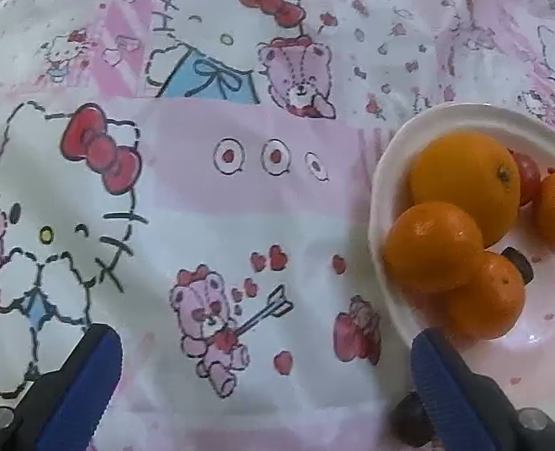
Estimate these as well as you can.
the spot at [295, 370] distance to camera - 16.9 centimeters
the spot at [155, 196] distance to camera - 17.9 centimeters
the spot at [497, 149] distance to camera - 18.8 centimeters
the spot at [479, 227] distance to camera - 18.6 centimeters
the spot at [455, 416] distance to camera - 8.3 centimeters
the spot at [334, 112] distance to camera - 23.0 centimeters
